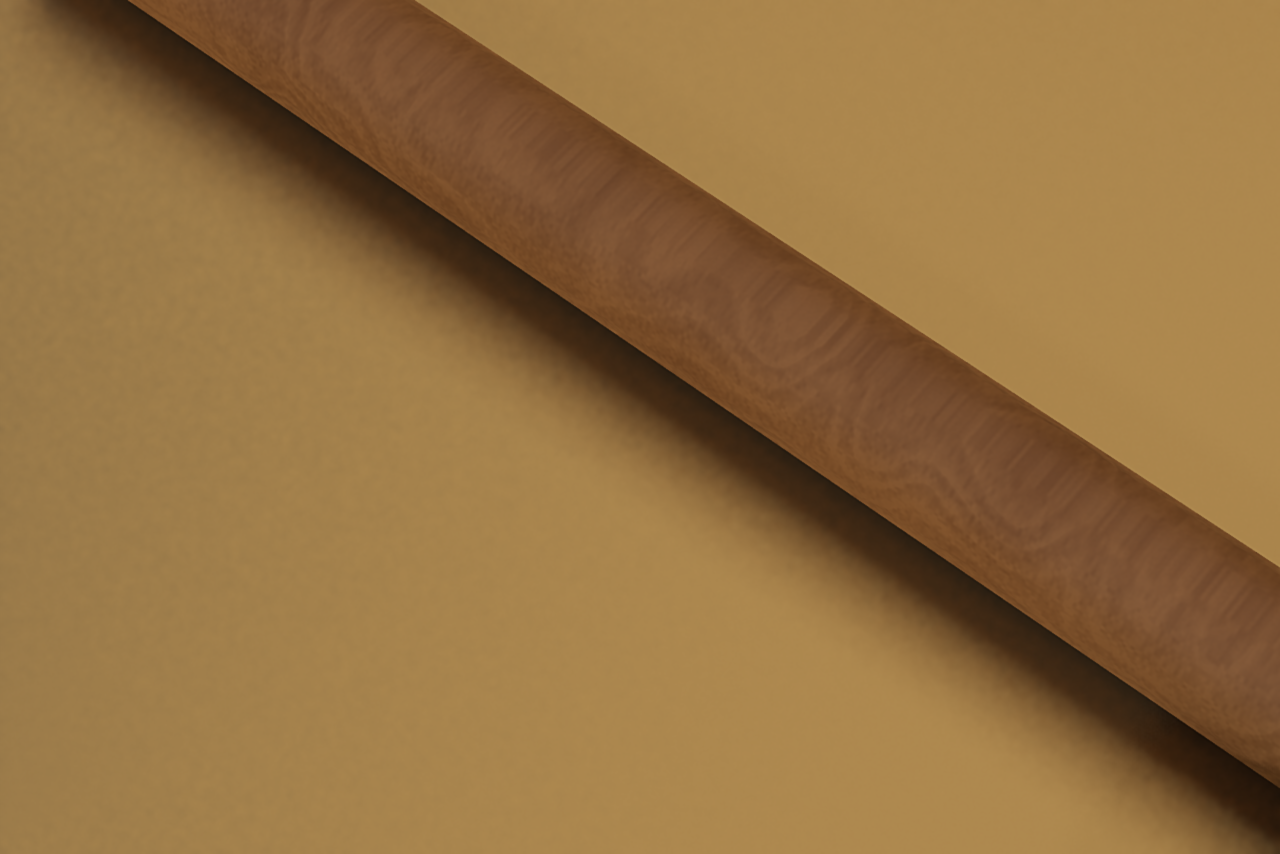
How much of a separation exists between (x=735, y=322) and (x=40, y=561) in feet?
0.348

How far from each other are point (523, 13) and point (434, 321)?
0.199 ft

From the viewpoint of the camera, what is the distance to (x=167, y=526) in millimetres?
436

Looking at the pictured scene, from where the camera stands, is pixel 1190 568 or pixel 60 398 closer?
pixel 1190 568

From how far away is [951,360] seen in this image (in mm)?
423

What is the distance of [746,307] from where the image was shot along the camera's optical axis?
42.6cm

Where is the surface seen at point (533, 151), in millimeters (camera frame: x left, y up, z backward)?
(16, 40, -439)

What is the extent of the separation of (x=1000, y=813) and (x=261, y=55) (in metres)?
0.160

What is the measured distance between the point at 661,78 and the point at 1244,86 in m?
0.093

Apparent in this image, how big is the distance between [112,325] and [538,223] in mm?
68

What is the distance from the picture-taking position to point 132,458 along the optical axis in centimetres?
44.2

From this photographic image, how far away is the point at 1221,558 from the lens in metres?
0.405

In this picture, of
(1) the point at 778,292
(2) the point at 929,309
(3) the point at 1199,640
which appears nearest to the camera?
(3) the point at 1199,640

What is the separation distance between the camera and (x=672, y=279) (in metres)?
0.430

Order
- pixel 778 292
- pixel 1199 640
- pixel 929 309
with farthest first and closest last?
pixel 929 309
pixel 778 292
pixel 1199 640

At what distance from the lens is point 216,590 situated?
431 millimetres

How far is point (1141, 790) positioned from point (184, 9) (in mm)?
188

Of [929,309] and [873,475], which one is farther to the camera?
[929,309]

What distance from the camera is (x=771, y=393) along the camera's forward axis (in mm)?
425

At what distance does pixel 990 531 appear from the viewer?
41.2cm

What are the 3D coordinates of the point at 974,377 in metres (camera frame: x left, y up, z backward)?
(-0.047, 0.007, -0.422)

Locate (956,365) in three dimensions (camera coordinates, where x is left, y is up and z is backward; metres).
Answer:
(-0.045, 0.009, -0.423)
